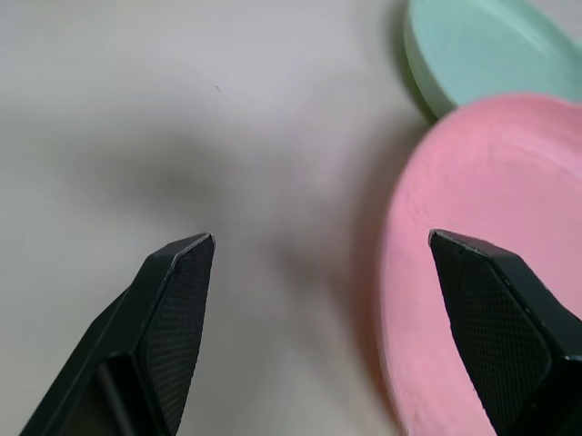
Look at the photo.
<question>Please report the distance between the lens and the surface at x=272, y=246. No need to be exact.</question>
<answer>From the viewpoint of this photo, the surface at x=272, y=246 is 15cm away.</answer>
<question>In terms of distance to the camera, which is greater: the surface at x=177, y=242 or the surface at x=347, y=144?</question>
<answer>Of the surface at x=177, y=242 and the surface at x=347, y=144, the one farther from the camera is the surface at x=347, y=144.</answer>
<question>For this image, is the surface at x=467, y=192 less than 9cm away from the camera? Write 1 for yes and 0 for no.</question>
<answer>0</answer>
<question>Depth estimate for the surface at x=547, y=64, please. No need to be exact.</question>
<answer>The surface at x=547, y=64 appears at a camera distance of 28cm.</answer>
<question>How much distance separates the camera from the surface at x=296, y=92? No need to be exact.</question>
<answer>Seen from the camera, the surface at x=296, y=92 lies at a depth of 19cm.</answer>
